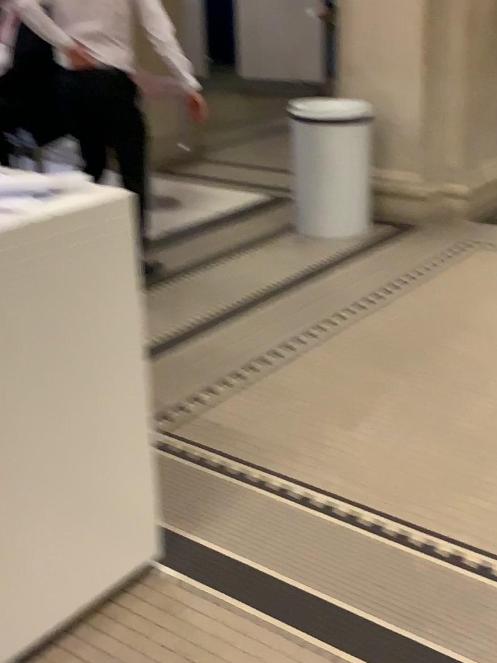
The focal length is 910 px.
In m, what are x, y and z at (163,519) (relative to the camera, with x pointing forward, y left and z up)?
(2.62, 0.24, -0.53)

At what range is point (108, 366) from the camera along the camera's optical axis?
2132mm

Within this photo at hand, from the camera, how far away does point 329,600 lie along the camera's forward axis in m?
2.24

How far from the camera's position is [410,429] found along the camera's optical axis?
301 centimetres

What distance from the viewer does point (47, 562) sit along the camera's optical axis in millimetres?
2121

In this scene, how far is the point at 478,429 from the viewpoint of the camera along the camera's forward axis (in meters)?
3.00

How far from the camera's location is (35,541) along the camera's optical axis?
6.81ft

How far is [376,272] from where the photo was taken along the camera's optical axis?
14.8ft

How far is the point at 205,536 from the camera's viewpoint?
253 cm

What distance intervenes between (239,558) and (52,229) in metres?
1.03

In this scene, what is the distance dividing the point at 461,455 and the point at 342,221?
2.23 m

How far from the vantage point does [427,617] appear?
2178 mm

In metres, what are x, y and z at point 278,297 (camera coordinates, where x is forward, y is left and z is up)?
(4.22, -0.14, 0.16)

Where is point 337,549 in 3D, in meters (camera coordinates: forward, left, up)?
(2.44, -0.24, -0.58)
